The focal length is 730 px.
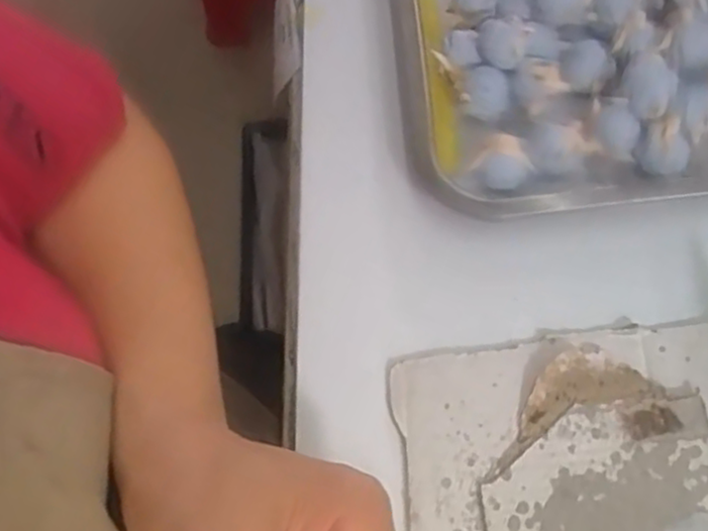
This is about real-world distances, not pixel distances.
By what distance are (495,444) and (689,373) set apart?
0.094 m

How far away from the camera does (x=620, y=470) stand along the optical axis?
0.951 feet

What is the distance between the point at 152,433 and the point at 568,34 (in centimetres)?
28.8

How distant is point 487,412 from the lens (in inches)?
12.32

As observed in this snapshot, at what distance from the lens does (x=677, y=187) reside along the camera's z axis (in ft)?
1.106

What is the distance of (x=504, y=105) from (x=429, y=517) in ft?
0.686

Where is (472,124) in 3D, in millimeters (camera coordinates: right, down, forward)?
(64, -74, 380)

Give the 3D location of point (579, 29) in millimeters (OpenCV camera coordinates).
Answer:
(125, -130, 387)

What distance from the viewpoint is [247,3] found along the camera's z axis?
149.9 centimetres

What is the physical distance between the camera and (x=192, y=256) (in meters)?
0.354

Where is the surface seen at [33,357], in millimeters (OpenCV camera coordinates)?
(-91, 28, 243)

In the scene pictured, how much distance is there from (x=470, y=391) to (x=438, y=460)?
3.3 centimetres

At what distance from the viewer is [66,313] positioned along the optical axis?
0.286 meters

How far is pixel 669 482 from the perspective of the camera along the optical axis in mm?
285

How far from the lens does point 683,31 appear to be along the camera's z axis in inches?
14.16

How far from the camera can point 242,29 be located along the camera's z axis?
1.535 meters

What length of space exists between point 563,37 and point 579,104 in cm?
5.1
